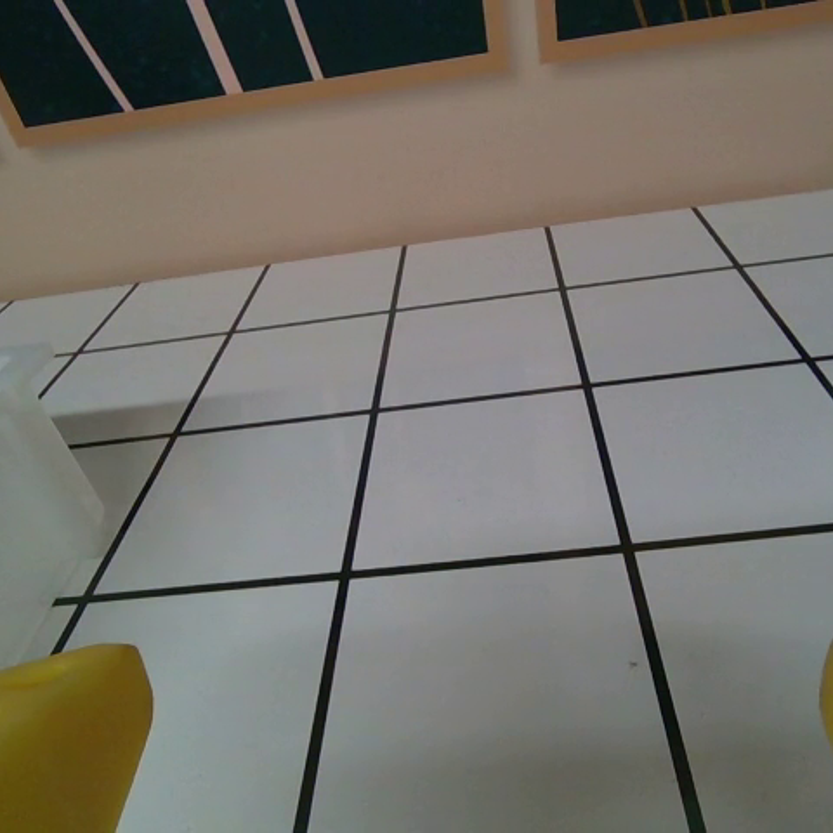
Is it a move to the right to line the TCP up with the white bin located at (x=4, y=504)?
No.

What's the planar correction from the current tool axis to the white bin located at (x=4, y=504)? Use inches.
6.1 left; 2.0 down

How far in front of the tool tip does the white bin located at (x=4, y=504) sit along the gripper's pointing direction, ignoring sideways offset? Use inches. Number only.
4.8

